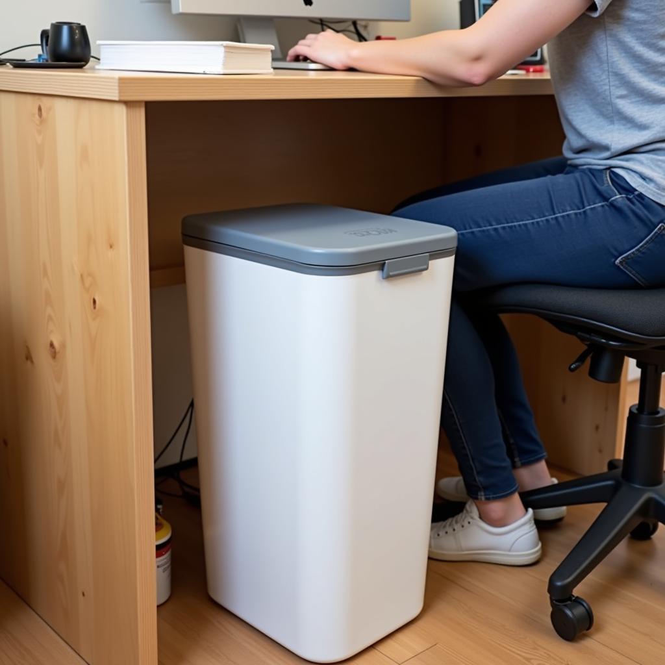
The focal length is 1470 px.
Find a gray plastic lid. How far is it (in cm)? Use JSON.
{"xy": [320, 233], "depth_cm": 217.2}
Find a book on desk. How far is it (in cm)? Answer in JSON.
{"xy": [186, 57], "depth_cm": 210.7}
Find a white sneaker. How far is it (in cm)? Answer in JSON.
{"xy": [460, 495], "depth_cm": 283.2}
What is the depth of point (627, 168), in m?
2.294
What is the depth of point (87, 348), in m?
2.168
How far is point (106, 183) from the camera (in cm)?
205.5
